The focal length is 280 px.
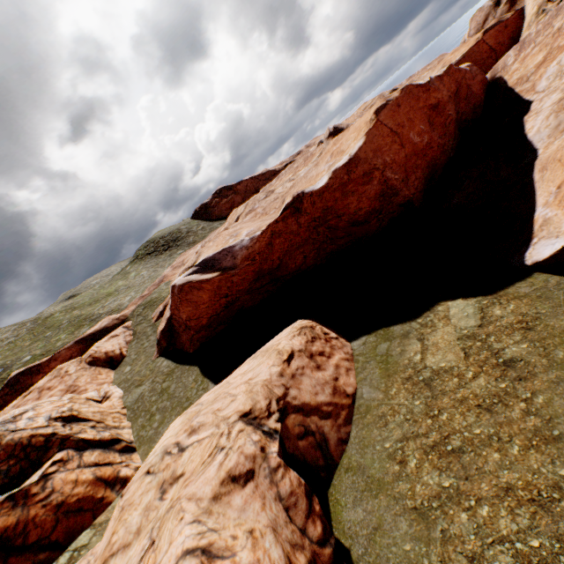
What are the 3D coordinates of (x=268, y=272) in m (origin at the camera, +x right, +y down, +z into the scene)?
(-1.08, -0.73, 22.38)

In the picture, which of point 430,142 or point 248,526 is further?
point 430,142

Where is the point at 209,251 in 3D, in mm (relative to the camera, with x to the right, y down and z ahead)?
(-5760, -2409, 22344)

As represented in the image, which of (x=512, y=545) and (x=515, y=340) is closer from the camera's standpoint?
(x=512, y=545)

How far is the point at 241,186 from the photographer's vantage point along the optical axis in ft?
210

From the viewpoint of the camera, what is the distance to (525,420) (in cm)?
936

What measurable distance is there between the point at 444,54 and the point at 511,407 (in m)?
84.0

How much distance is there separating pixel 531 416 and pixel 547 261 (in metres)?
8.14

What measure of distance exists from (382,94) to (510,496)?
62015mm

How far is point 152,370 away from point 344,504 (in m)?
18.7

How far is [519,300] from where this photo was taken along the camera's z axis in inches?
517

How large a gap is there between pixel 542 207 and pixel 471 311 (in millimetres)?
7147

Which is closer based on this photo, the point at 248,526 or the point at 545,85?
the point at 248,526

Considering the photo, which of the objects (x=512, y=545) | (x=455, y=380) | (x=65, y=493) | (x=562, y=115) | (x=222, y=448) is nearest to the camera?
(x=512, y=545)

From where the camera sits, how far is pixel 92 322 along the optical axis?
128ft

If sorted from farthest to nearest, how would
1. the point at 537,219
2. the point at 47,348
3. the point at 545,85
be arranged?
1. the point at 47,348
2. the point at 545,85
3. the point at 537,219

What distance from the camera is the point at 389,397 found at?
12258 mm

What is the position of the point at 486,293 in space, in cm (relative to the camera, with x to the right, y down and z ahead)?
(1036, 60, 1426)

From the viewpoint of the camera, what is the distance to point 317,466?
10.6 metres

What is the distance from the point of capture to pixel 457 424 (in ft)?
33.4

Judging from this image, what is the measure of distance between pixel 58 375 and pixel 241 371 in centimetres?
1979

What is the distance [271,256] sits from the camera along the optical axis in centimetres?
2138

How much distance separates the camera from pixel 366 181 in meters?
20.3
